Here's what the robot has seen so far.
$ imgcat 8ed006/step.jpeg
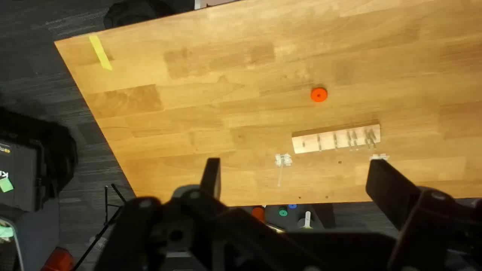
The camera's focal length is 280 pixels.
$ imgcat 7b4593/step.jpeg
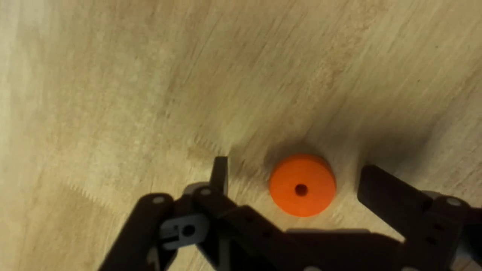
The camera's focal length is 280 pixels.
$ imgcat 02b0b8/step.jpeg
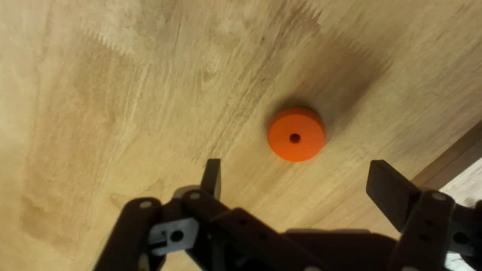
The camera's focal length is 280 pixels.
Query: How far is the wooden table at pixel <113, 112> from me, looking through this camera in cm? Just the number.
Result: 20.7
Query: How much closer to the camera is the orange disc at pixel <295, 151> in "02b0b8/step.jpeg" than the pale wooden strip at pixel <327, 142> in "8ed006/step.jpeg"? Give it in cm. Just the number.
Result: 54.8
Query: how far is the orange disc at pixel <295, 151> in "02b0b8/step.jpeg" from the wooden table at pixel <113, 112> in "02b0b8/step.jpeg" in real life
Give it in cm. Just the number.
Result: 13.7
